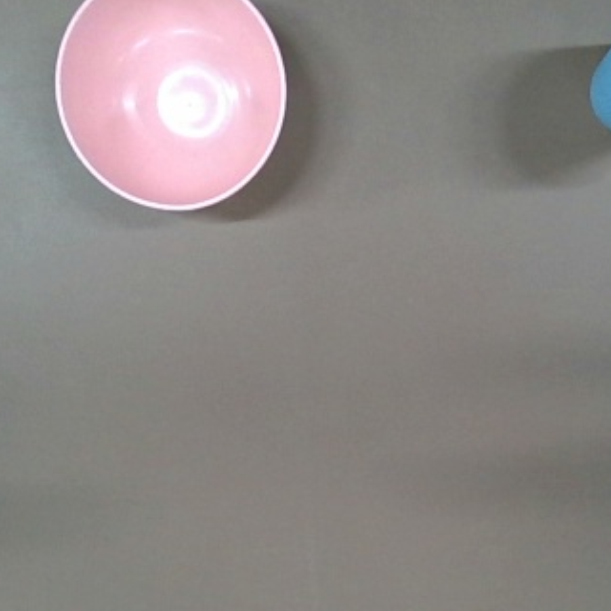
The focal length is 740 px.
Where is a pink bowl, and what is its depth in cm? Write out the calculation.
Pixel: (170, 90)
Opposite edges: (56, 86), (285, 86)
Size in the image = 285 - 56 = 229 px
Actual size ≈ 13.4 cm
Depth = focal length * actual size / size in the image = 740 * 13.4 / 229 = 43.3 cm
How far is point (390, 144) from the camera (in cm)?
48.0
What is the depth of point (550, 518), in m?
0.532
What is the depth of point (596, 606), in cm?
54.6
